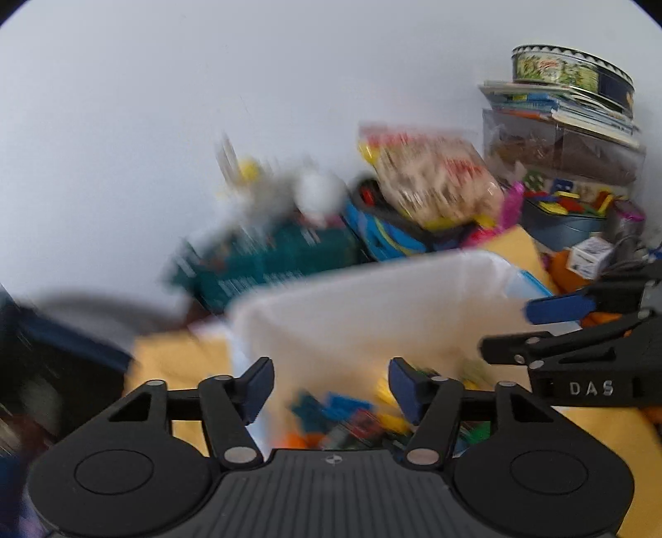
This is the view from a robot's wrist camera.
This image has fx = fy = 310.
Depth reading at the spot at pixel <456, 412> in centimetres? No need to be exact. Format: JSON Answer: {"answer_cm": 8}
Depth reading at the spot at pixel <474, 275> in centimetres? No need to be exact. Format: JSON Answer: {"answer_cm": 29}
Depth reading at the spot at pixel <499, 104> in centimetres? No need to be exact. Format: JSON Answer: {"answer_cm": 48}
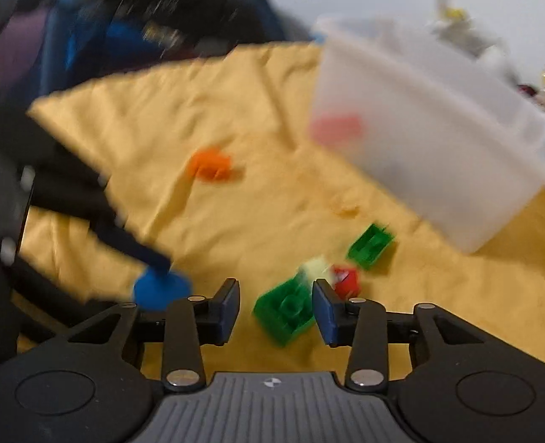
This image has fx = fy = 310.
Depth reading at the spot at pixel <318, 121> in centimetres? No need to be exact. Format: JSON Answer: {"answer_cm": 33}
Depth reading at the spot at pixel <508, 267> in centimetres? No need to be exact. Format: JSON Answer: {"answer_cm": 27}
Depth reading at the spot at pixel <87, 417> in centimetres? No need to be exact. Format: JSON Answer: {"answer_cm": 4}
